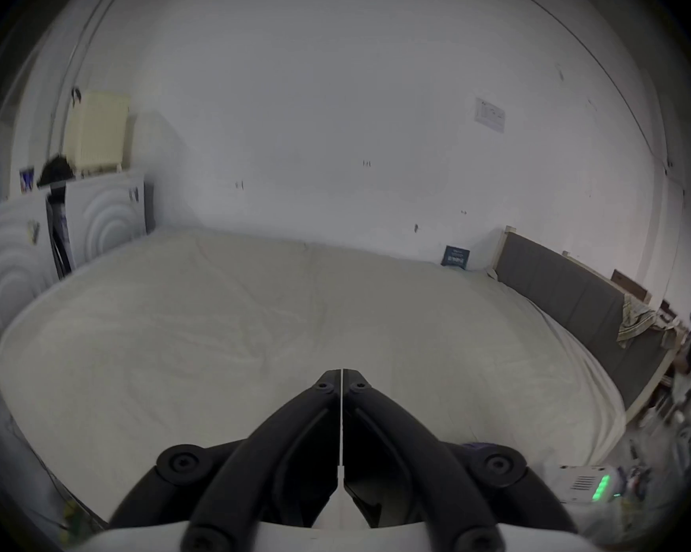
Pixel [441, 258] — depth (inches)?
Approx. 50.1 in

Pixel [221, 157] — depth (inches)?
Approx. 38.4 in

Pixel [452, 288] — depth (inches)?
Approx. 36.2 in

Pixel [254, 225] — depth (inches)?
Approx. 44.9 in

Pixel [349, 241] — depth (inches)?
Approx. 47.4 in

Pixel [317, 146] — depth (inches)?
Approx. 39.3 in

